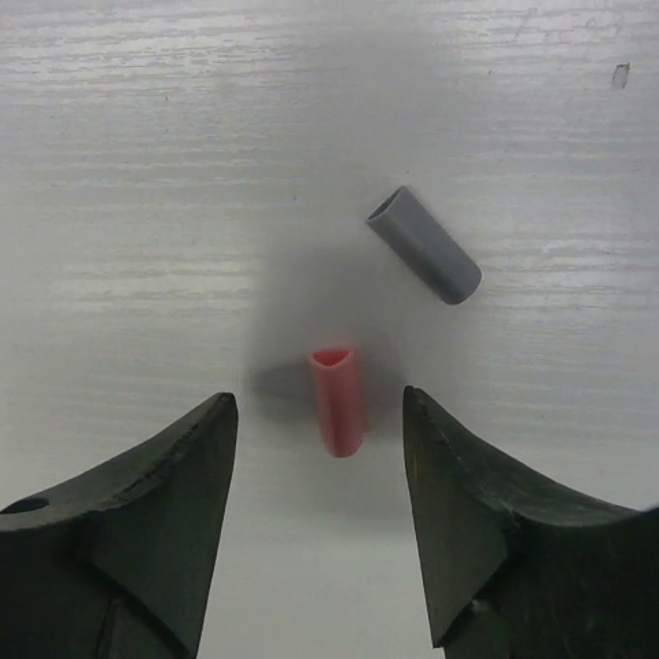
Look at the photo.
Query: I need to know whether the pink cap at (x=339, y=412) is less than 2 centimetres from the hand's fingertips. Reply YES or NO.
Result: YES
